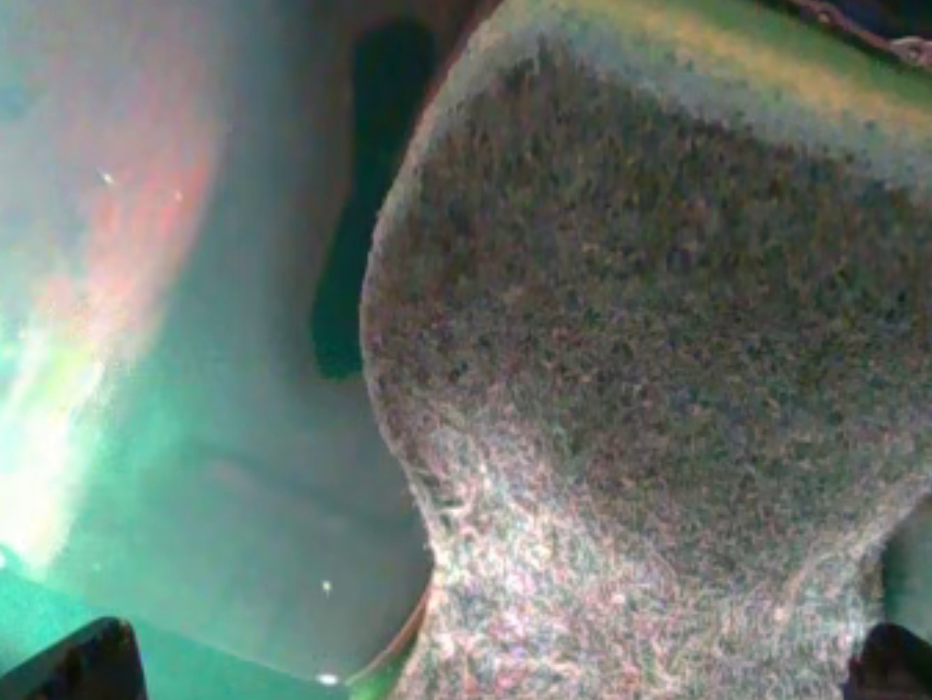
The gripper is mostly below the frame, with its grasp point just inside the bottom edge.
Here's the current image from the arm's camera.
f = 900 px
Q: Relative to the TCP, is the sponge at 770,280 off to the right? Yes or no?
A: Yes
